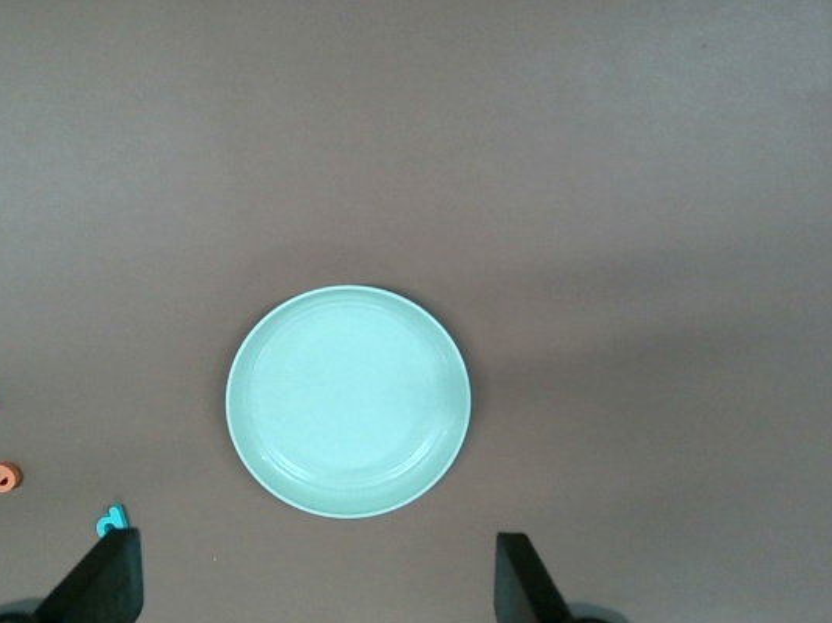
Along the approach direction, how far must the gripper still advance to reach the blue plate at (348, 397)? (in centimetres)
About 34.3 centimeters along the axis.
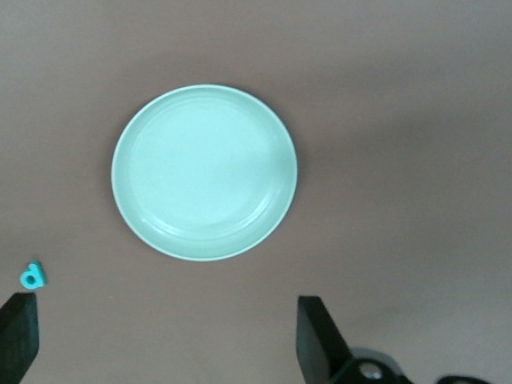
Along the approach direction, how far must the gripper still advance to reach the blue plate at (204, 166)? (in centimetres)
About 33.0 centimeters along the axis.
